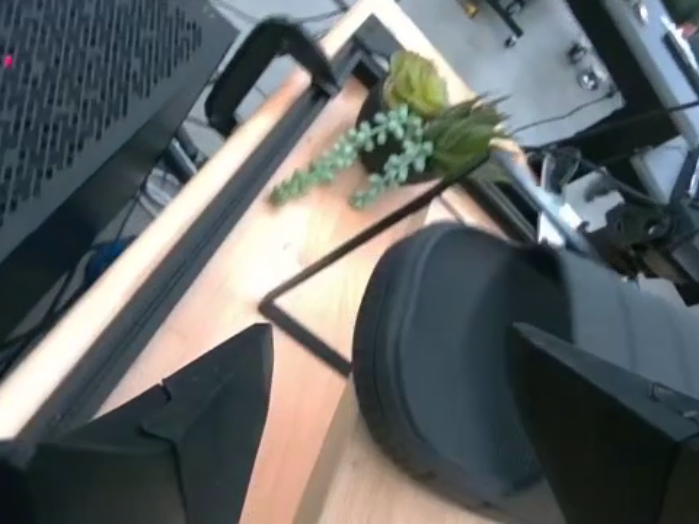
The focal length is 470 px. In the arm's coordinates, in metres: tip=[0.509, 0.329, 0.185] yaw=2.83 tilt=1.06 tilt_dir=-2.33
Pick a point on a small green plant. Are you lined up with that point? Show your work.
Small green plant: at (415, 124)
Where the gripper would land, going straight down: (58, 499)
Offset right in the picture ≈ 0.124 m
Offset up in the picture ≈ 0.248 m
Picture right, in the arm's axes = (cos(yaw), sin(yaw)) = (cos(2.83), sin(2.83)) = (-0.952, 0.307)
Picture up, in the arm's axes = (-sin(yaw), cos(yaw)) = (-0.307, -0.952)
Move = offset right × picture right + offset up × picture up = 0.124 × (-0.952, 0.307) + 0.248 × (-0.307, -0.952) = (-0.194, -0.198) m
Target = tip + move = (0.509, 0.329) + (-0.194, -0.198) = (0.315, 0.131) m
Length of the move = √((-0.194)² + (-0.198)²) = 0.277 m
Lined up (within 0.02 m)? 0.277 ≥ 0.02, so no
